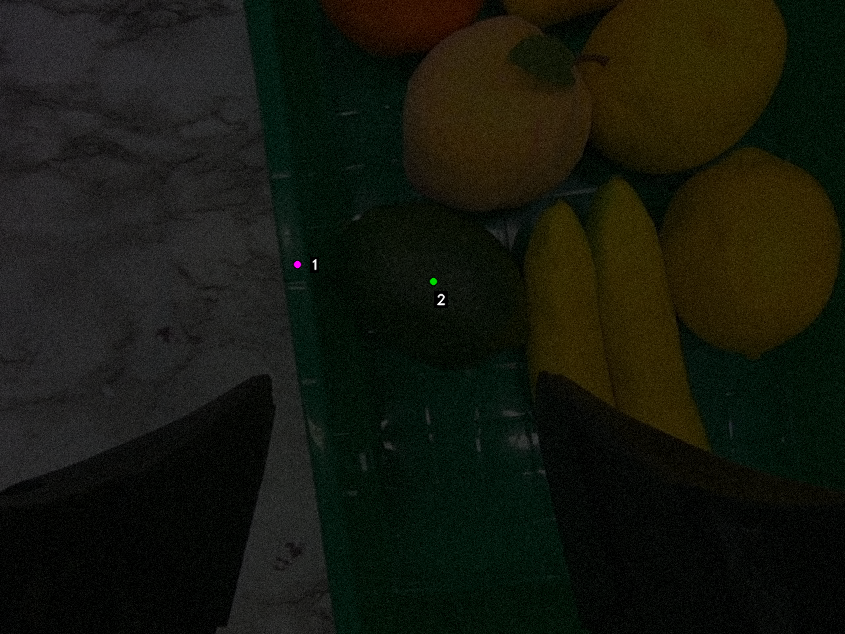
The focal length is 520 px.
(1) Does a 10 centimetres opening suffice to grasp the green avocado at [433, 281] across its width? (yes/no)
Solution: yes
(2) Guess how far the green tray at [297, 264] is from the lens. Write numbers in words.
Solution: twenty-one centimetres
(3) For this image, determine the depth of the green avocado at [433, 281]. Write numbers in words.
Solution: twenty centimetres
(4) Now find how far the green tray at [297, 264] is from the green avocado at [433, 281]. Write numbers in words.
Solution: five centimetres
